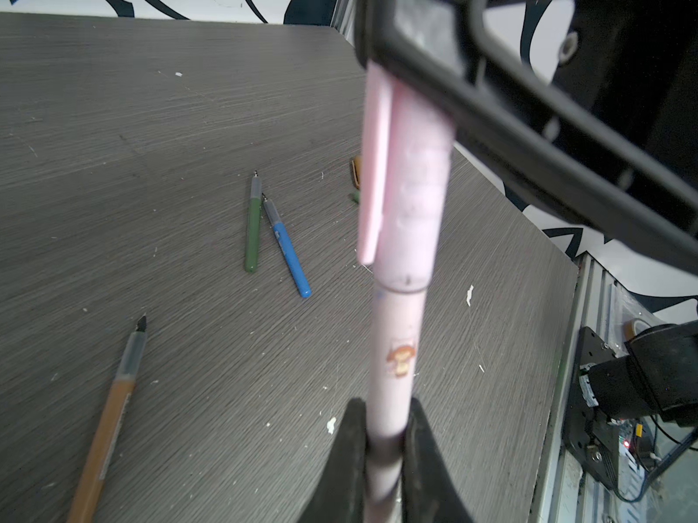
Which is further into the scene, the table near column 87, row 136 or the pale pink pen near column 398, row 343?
table
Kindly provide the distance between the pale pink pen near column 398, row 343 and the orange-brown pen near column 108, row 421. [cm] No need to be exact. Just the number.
22
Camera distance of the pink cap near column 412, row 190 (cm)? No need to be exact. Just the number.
5
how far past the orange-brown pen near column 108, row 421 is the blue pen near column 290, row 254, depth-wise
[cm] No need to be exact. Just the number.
10
